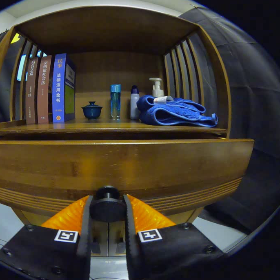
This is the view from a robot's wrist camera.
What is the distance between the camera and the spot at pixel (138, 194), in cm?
Estimated at 15.8 cm.
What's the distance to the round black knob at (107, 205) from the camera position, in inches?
Estimated at 4.0 in.
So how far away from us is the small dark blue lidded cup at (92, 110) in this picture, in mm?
Depth: 414 mm.
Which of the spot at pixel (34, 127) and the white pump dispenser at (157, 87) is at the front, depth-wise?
Pretty sure it's the spot at pixel (34, 127).
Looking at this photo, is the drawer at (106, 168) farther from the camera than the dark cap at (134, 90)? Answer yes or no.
no
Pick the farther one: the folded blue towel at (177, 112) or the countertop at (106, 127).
The folded blue towel is farther.
